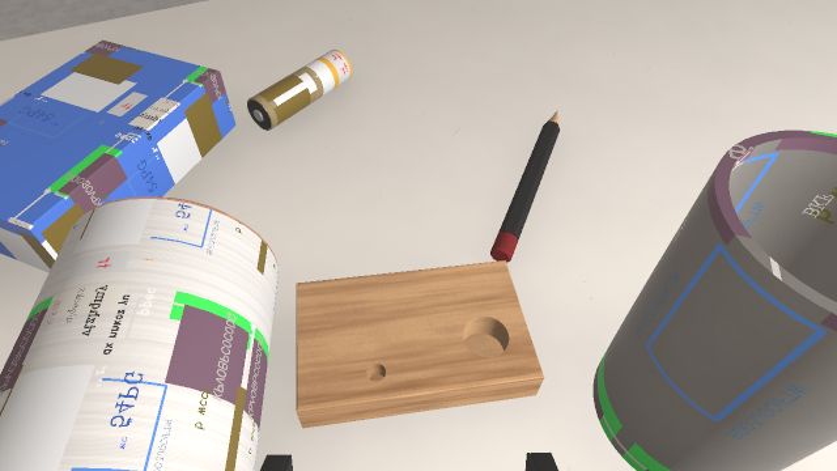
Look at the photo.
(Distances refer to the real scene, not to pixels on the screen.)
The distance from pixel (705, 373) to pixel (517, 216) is 0.13 metres.
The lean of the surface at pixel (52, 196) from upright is 89°.
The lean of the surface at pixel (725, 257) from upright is 0°.
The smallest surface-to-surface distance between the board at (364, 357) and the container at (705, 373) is 0.02 metres.
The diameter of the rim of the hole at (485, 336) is 0.02 metres.
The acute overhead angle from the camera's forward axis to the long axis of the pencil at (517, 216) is 21°.
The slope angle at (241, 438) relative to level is 76°.
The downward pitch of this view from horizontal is 49°.
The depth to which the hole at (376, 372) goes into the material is 0.01 metres.
